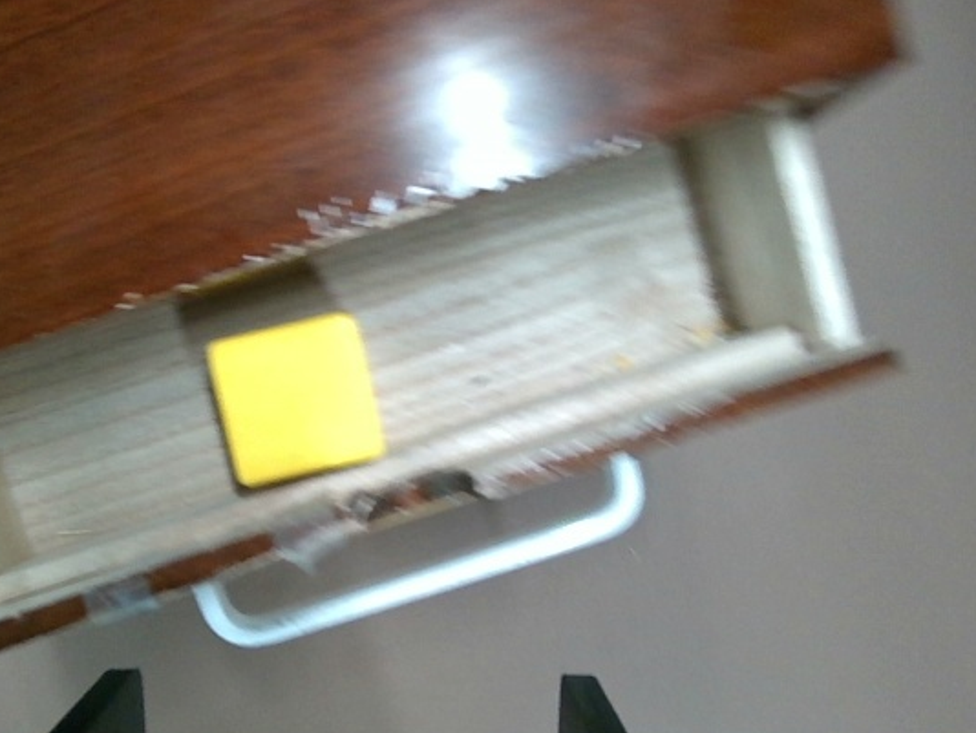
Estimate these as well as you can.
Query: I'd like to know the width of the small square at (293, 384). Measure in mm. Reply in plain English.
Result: Probably around 50 millimeters.
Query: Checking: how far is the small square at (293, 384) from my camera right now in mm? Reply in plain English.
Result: Its depth is about 234 millimeters.
